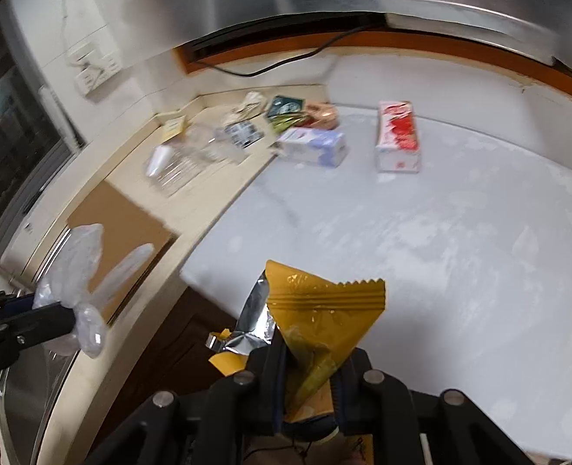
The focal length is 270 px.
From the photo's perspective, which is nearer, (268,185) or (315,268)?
(315,268)

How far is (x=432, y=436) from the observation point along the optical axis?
0.052 m

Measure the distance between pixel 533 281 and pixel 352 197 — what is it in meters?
0.222

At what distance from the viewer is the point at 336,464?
619 mm

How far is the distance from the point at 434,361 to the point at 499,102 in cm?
35.5

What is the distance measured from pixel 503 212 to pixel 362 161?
0.620 ft

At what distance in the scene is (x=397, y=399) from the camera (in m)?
0.059

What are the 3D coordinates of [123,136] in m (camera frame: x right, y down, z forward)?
(-0.484, -0.292, 0.648)

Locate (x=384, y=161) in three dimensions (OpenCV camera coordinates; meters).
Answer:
(0.116, -0.087, 0.297)

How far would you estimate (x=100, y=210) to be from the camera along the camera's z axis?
0.491 m

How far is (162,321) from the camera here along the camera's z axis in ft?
1.000

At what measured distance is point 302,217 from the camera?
300mm

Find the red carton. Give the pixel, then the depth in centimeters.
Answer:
(397,136), 28.6 centimeters

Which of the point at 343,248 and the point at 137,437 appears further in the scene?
the point at 343,248

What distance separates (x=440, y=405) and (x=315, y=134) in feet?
1.091

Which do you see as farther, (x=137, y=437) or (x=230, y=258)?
(x=230, y=258)

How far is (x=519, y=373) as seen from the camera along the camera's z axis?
0.129m

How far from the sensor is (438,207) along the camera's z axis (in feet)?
0.831
